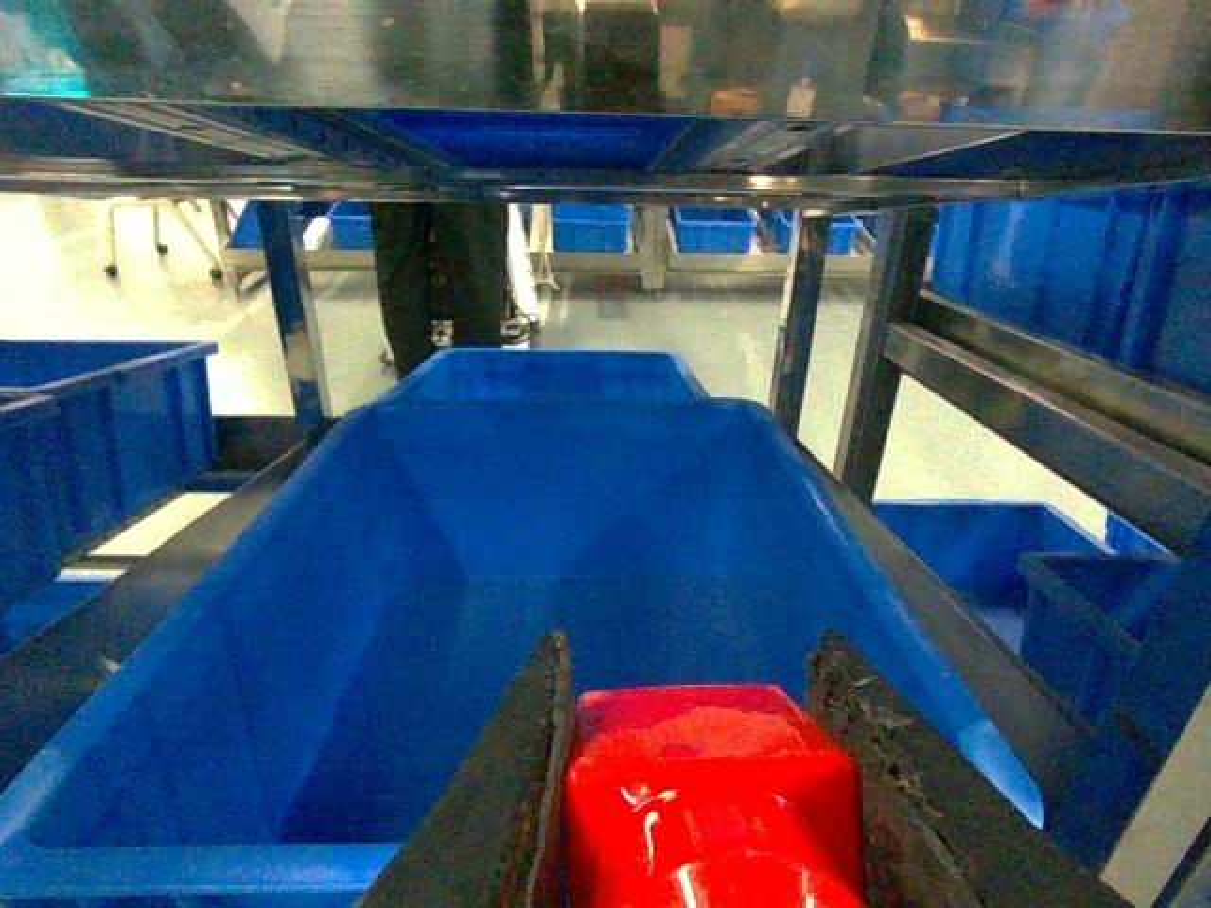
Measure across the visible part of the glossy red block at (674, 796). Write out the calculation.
True size ≈ 2.9 cm
Edges: (566, 796), (859, 796)
Size in pixels = 859 - 566 = 293 px
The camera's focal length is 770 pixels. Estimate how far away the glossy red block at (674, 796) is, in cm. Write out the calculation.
Distance from the camera = focal length · true size / size in pixels = 770 · 2.9 / 293 = 7.6 cm
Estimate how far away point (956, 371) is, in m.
0.805
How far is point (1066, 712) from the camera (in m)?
0.477
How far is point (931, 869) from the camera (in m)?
0.063
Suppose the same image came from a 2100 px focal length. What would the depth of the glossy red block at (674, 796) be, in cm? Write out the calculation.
Distance from the camera = focal length · true size / size in pixels = 2100 · 2.9 / 293 = 20.8 cm
